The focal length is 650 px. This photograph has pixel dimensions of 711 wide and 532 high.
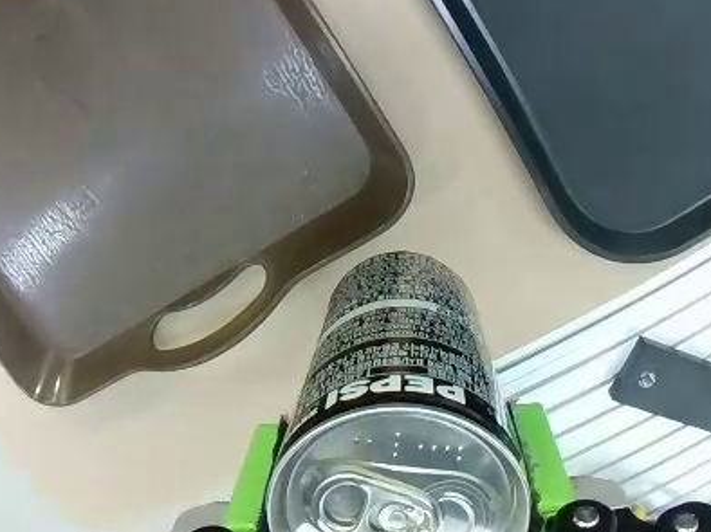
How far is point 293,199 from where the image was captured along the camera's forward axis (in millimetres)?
350

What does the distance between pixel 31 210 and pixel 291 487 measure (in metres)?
0.318

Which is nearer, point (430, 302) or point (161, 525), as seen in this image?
point (430, 302)

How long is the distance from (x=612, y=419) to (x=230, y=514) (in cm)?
52.8

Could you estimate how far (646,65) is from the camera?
310 mm

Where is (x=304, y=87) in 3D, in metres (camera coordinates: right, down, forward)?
(-0.027, -0.092, 0.327)

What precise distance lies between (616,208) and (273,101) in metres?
0.194

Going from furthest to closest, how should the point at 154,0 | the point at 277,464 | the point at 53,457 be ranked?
the point at 53,457 → the point at 154,0 → the point at 277,464

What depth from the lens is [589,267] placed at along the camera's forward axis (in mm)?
354

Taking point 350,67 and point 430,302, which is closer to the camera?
point 430,302

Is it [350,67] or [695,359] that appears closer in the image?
[350,67]

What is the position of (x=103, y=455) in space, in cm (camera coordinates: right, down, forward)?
(-18.2, 13.6, 43.4)

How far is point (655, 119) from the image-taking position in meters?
0.320

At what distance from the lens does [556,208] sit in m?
0.332

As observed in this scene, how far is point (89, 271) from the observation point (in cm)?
37.5

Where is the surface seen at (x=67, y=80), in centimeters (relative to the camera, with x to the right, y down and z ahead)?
(-16.1, -10.4, 33.2)

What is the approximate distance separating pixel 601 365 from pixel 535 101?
305 millimetres

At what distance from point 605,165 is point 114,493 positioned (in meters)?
0.407

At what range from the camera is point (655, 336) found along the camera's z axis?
53.1cm

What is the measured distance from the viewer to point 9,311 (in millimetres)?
387

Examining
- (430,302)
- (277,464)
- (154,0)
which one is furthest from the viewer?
(154,0)

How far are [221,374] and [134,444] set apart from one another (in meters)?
0.095

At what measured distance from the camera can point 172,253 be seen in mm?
367
